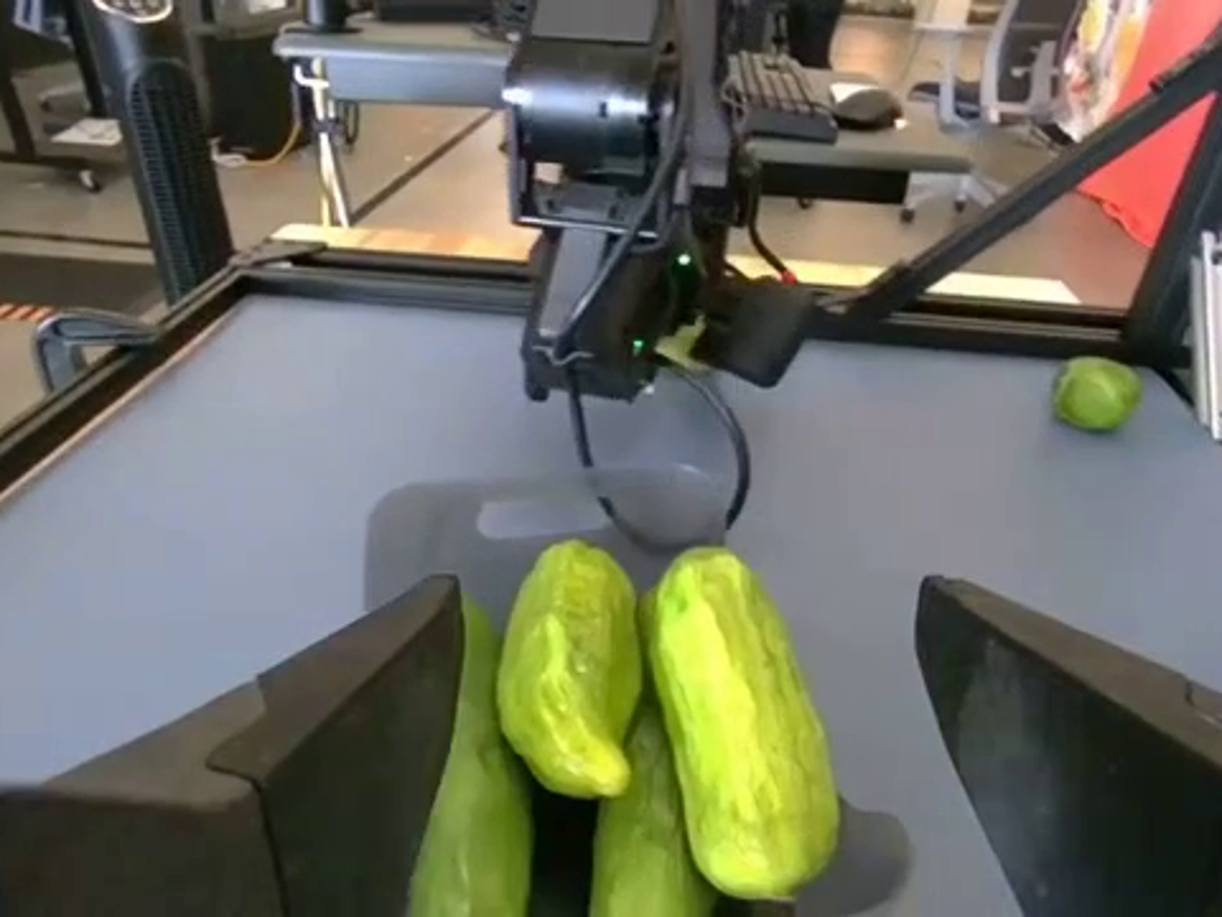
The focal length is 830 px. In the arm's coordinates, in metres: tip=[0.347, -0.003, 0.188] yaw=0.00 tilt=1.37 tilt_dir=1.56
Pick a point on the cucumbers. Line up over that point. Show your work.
Cucumbers: at (665, 701)
Going straight down, the gripper lands: below the picture
Error right in the picture: about 0.011 m
Error up in the picture: about 0.099 m
Picture right, in the arm's axes = (cos(yaw), sin(yaw)) = (cos(0.00), sin(0.00)) = (1.000, 0.000)
Picture up, in the arm's axes = (-sin(yaw), cos(yaw)) = (0.000, 1.000)
Move = error right * picture right + error up * picture up = 0.011 * (1.000, 0.000) + 0.099 * (0.000, 1.000) = (0.011, 0.099) m
Goal = tip + move = (0.347, -0.003) + (0.011, 0.099) = (0.358, 0.096) m
Length of the move = sqrt(0.011^2 + 0.099^2) = 0.100 m
Lined up before the move (within 0.02 m)? 0.100 >= 0.02, so no
